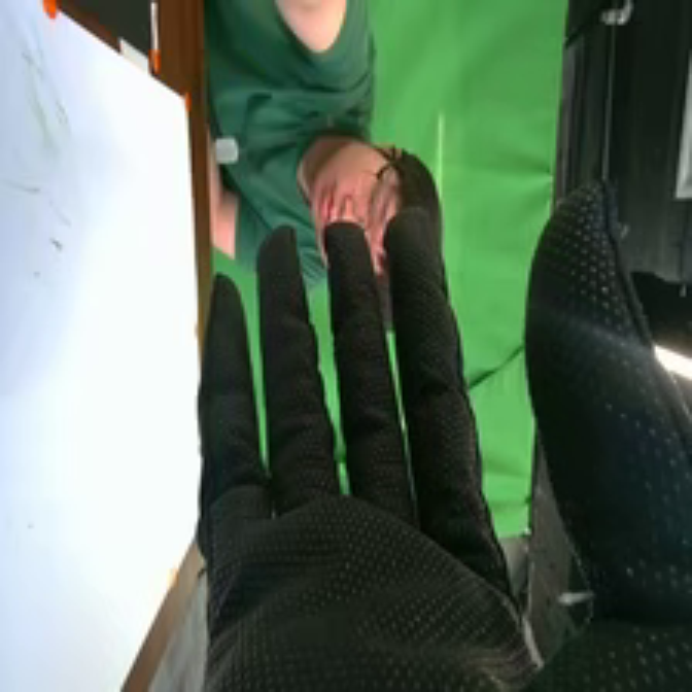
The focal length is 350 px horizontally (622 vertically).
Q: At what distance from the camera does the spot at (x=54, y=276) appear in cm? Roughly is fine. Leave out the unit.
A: 22
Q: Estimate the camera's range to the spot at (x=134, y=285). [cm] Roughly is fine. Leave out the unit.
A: 31
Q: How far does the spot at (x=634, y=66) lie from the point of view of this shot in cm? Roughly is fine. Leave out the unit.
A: 225
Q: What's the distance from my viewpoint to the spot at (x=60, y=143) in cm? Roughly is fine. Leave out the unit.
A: 23
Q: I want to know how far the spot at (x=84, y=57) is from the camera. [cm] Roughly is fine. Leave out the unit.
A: 25
